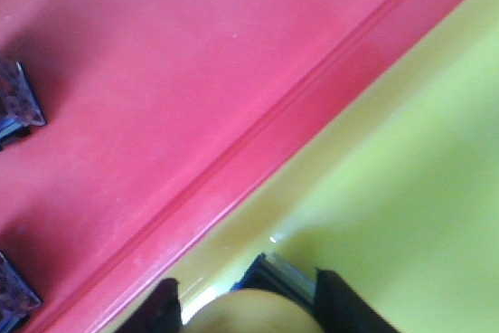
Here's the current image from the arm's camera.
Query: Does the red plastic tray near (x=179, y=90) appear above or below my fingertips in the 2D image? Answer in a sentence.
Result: In the 2D image, the red plastic tray near (x=179, y=90) is above the fingertips.
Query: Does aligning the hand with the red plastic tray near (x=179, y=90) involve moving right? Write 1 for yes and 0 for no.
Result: 0
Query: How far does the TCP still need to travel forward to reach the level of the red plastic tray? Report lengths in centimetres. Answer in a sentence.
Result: Only counting the approach direction, the red plastic tray is forward of the fingertip plane by 9.6 centimeters.
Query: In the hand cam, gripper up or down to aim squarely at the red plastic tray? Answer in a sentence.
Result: In the camera picture, the vertical way to aim at the red plastic tray is up.
